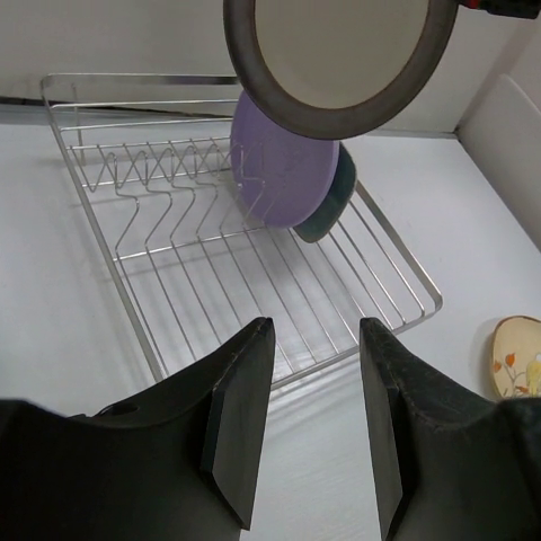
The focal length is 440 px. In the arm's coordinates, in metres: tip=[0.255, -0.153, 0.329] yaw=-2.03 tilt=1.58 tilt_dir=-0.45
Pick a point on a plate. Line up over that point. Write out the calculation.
Plate: pixel (335, 73)
Spot straight below the gripper: (190, 513)
Gap right in the image ≈ 0.029 m
Gap up in the image ≈ 0.300 m
Image right, in the arm's axes = (cos(yaw), sin(yaw)) = (cos(-2.03), sin(-2.03)) = (-0.443, -0.896)
Image up, in the arm's axes = (-sin(yaw), cos(yaw)) = (0.896, -0.443)
Move = gap right * image right + gap up * image up = 0.029 * (-0.443, -0.896) + 0.300 * (0.896, -0.443) = (0.256, -0.159) m
Target = tip + move = (0.255, -0.153) + (0.256, -0.159) = (0.511, -0.312) m
Length of the move = sqrt(0.256^2 + (-0.159)^2) = 0.301 m
Already lined up (within 0.02 m)? 0.301 >= 0.02, so no
